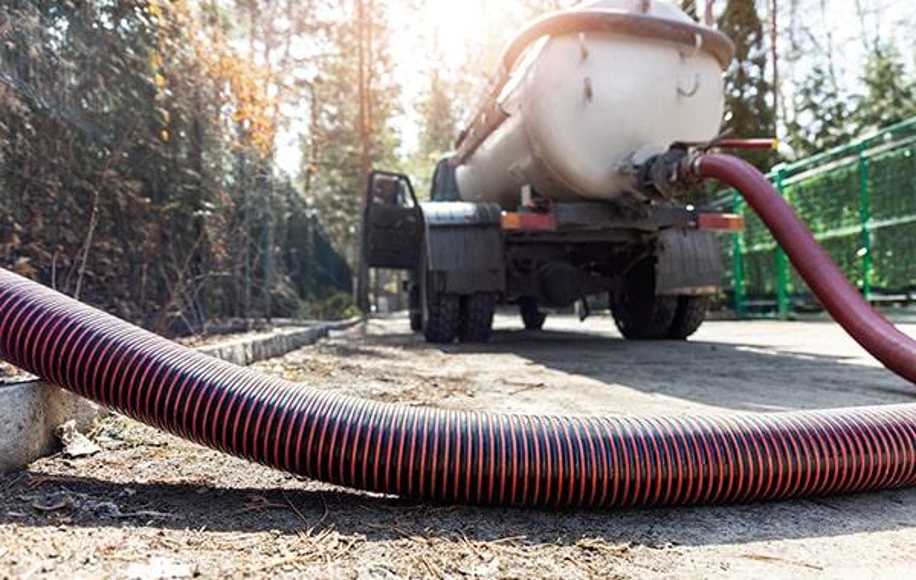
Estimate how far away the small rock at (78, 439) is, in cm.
211.7
